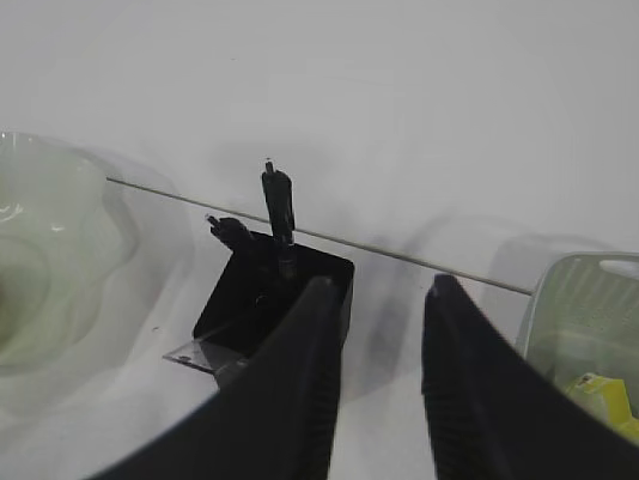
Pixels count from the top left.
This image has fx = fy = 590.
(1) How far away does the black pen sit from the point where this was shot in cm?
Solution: Roughly 32.9 centimetres.
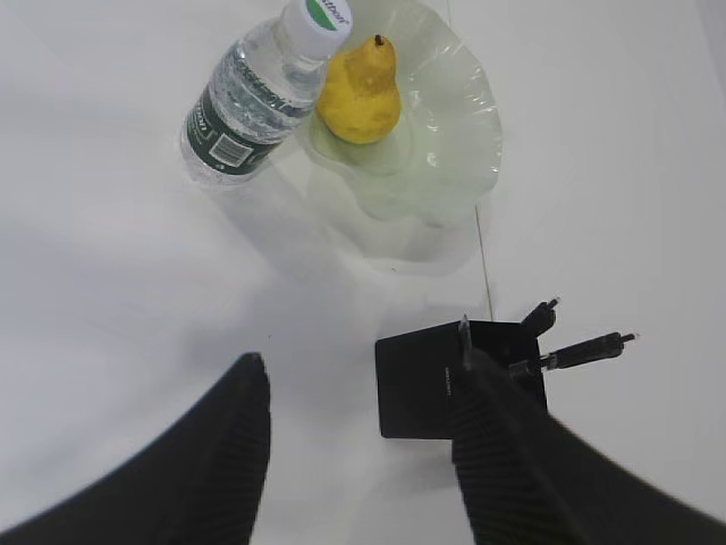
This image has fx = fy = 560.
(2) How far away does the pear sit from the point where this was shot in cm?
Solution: Roughly 44.1 centimetres.
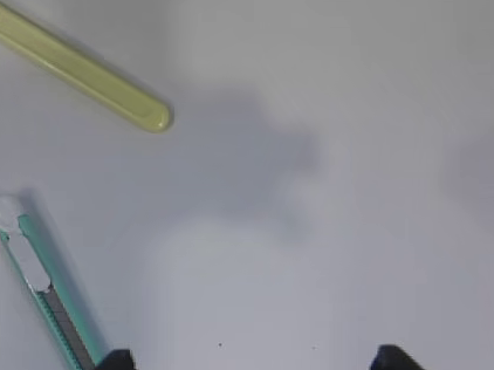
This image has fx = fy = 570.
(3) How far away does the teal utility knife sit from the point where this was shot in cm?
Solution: Roughly 27.0 centimetres.
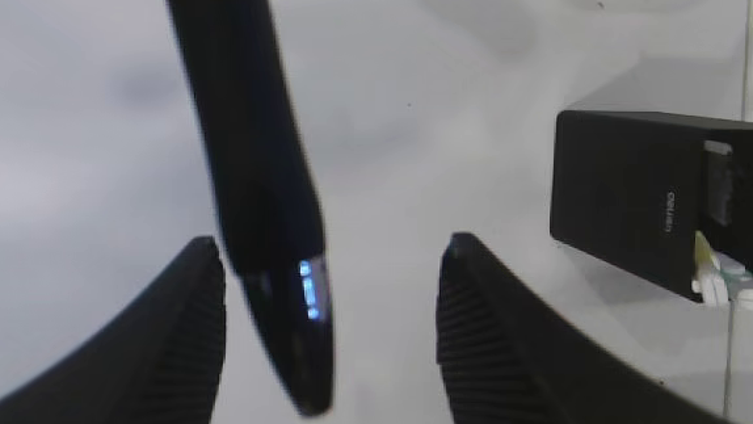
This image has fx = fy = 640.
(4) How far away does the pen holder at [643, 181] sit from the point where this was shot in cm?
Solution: Roughly 30.5 centimetres.
